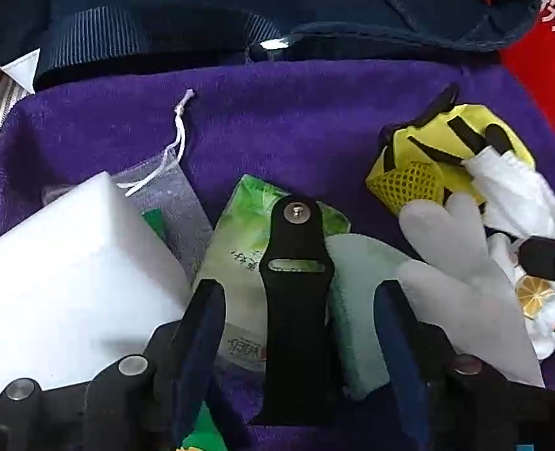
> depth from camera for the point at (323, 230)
0.159 m.
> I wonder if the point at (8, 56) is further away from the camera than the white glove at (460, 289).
Yes.
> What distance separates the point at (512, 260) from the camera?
0.183 m.
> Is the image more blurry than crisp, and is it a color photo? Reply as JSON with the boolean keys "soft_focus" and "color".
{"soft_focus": true, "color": true}
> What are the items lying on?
They are lying on a purple fabric surface.
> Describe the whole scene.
A robot or hand-held gripper with dark jaws is poised over a cluttered collection of items. In the middle is a black strap-like piece with a round metal stud, lying over a green and white packet and next to a pale green cloth. Around them are a large white block-like object, a white glove and a crumpled yellow and black item.
